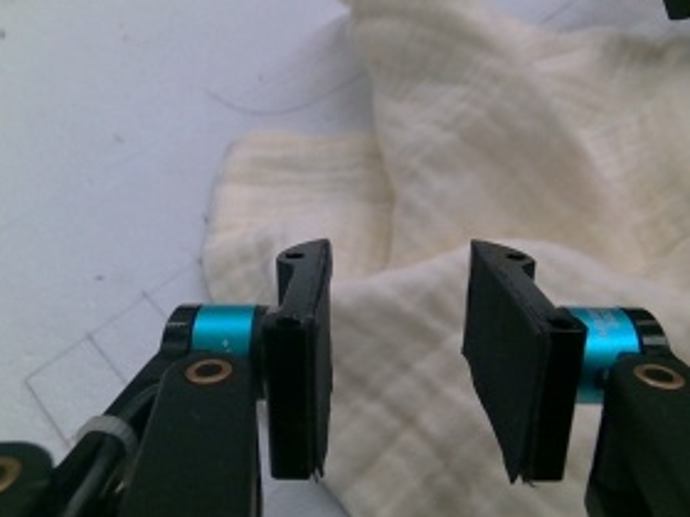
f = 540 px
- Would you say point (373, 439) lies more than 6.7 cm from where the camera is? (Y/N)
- Y
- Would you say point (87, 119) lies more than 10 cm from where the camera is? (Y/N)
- Y
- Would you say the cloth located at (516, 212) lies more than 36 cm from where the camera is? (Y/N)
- N
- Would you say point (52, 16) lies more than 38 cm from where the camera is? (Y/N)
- N
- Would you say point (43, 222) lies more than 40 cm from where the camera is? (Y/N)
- N
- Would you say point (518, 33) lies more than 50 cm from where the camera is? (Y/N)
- N
